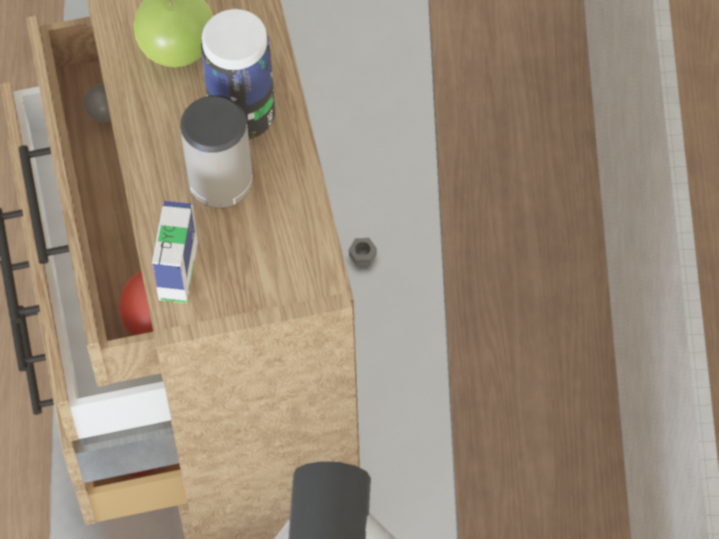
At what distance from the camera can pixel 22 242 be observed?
3.993 meters

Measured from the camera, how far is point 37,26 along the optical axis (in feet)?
8.854

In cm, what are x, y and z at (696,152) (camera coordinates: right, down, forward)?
(54.7, -19.1, 405.2)

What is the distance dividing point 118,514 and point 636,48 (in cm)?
103.7

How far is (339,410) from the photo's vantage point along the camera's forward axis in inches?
107.47

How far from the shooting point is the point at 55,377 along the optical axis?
2.638 meters

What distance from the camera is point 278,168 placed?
259.0 cm

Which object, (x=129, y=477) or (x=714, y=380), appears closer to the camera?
(x=129, y=477)

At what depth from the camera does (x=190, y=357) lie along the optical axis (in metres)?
2.536

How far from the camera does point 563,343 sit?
3896mm

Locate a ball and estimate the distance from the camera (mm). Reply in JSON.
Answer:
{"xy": [97, 103], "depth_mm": 2721}

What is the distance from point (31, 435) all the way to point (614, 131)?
3.304ft

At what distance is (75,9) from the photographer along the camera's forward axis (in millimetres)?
3424

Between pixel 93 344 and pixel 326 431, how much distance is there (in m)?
0.356

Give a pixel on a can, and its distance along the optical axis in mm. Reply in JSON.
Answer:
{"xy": [217, 151], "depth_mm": 2464}

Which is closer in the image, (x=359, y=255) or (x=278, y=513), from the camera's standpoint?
(x=278, y=513)

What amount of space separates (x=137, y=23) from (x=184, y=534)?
2.323 feet

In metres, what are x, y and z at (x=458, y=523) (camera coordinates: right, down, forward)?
(0.150, 0.383, 3.760)

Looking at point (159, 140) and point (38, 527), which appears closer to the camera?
point (159, 140)
